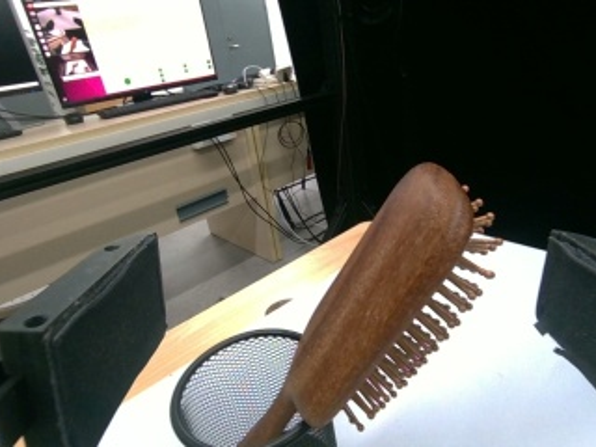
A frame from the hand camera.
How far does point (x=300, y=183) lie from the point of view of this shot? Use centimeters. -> about 179.7 cm
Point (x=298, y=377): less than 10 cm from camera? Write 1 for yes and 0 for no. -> 0
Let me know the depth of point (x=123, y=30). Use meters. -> about 1.477 m
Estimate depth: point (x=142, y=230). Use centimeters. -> about 139.9 cm
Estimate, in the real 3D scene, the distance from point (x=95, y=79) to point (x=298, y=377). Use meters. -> about 1.595 m
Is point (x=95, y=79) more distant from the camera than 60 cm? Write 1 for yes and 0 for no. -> 1
